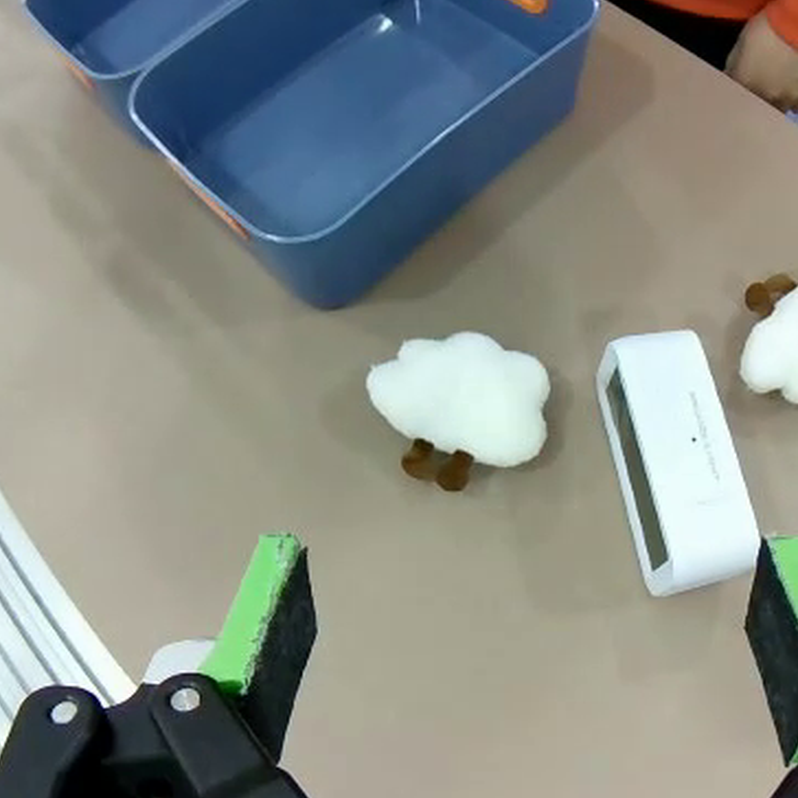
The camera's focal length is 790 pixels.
Q1. How wide must the gripper open to fit around the plush toy at pixel (463, 397)?
A1. 9.0 centimetres

Q2. how far away is the plush toy at pixel (463, 397) from the camera in this shot
A2. 43.2 centimetres

